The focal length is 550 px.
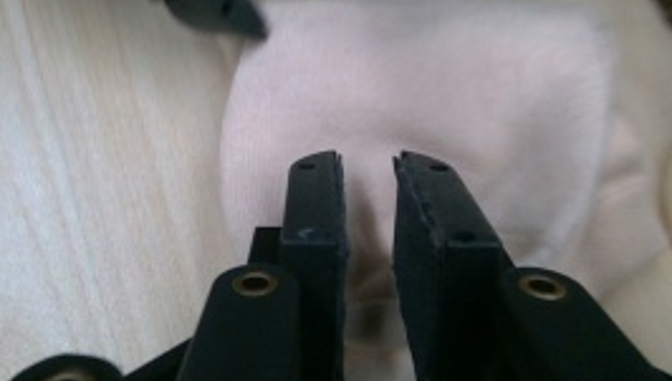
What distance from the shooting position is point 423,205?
80 millimetres

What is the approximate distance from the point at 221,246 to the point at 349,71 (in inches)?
2.01

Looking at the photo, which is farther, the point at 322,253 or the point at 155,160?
the point at 155,160

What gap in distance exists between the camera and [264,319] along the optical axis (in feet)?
0.201

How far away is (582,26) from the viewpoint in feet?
0.340

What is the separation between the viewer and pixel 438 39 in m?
0.106

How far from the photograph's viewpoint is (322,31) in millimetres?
110

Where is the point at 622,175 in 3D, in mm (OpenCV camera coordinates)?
(72, -4, 141)

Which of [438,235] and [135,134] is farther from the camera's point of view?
[135,134]

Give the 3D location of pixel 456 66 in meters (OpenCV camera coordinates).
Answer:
(0.022, -0.023, 0.102)

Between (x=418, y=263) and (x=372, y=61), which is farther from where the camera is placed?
(x=372, y=61)

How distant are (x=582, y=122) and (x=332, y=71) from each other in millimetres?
46

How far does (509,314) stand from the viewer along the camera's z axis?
65 millimetres

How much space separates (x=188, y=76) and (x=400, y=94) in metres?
0.062

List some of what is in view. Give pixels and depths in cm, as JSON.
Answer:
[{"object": "pale pink folded cloth", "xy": [448, 92], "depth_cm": 10.1}]

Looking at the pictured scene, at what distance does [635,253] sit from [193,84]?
4.63 inches

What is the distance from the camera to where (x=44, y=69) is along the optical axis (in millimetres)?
132

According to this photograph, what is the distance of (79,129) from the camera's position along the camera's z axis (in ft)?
0.423
